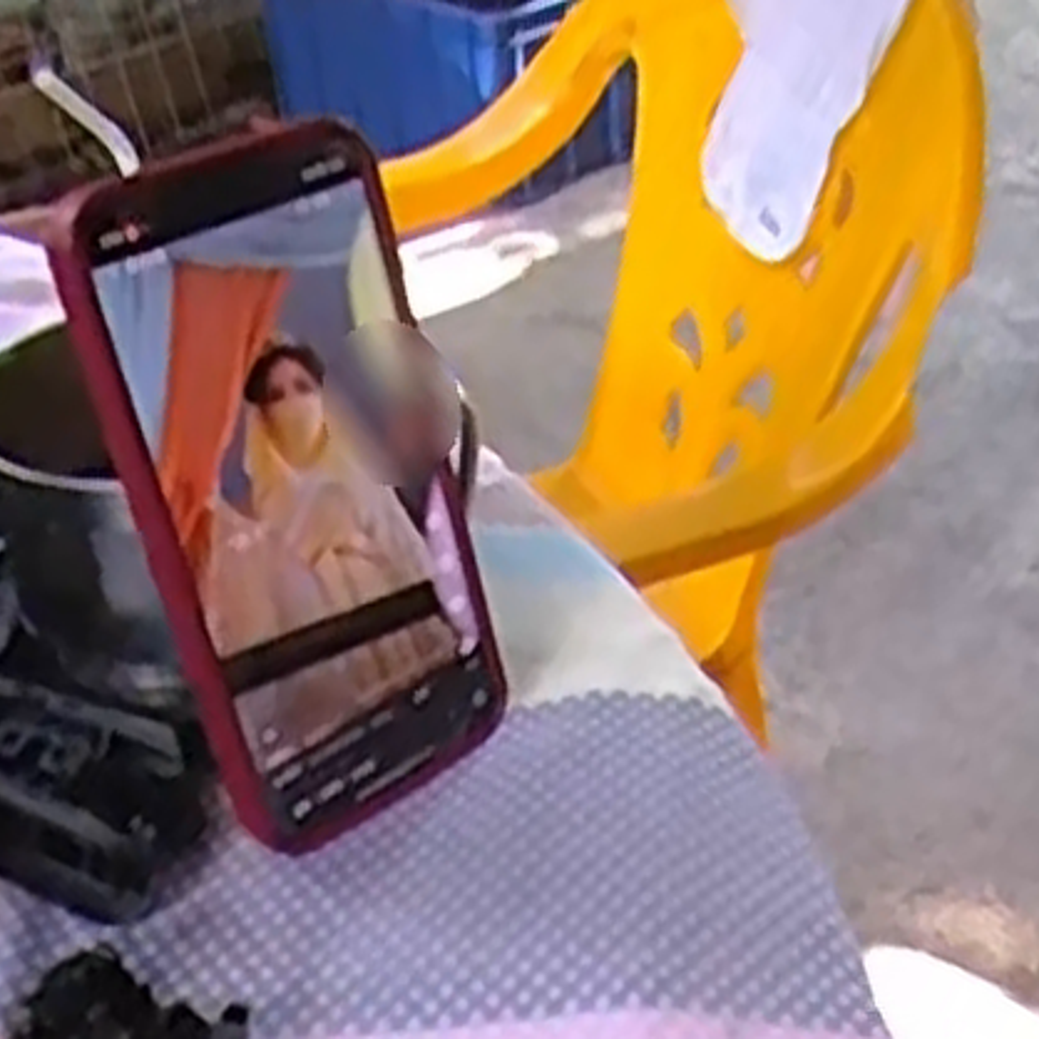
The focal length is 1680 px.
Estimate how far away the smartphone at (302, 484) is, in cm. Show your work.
Opposite edges: (186, 150), (400, 800)
Real size across the line of sight ≈ 15.7 cm
Size in pixels = √((400 − 186)² + (800 − 150)²) = 684 px
Distance = focal length × real size ÷ size in pixels = 1680 × 15.7 ÷ 684 = 38.6 cm
